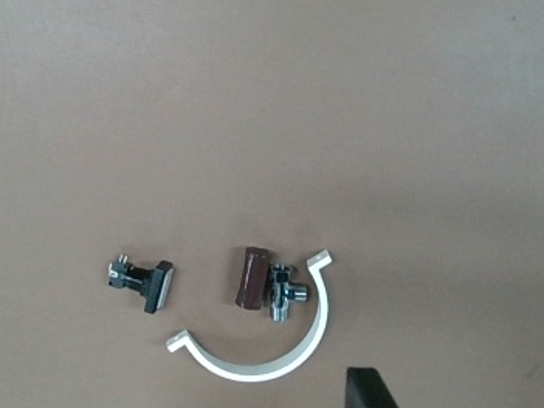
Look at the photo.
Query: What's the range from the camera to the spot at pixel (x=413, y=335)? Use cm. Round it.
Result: 68
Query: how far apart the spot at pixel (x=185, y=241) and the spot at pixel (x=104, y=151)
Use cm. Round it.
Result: 13
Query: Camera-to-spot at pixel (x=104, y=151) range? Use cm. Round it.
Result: 61
